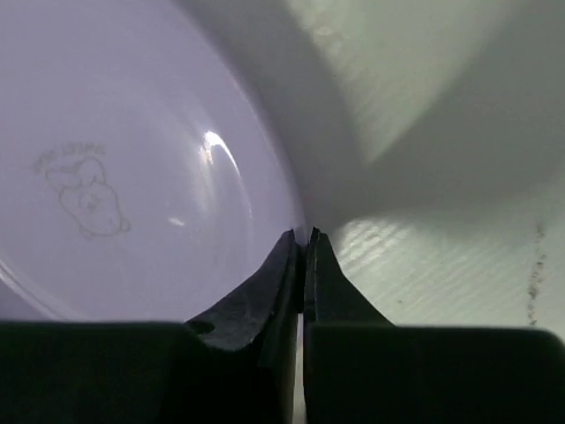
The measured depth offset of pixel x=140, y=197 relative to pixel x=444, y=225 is 2.9 cm.
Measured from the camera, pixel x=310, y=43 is 13.1 cm away.
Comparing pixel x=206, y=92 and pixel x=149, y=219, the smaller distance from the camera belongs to pixel x=206, y=92.
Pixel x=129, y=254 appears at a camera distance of 18.9 cm.
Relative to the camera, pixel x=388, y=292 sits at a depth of 16.4 cm.
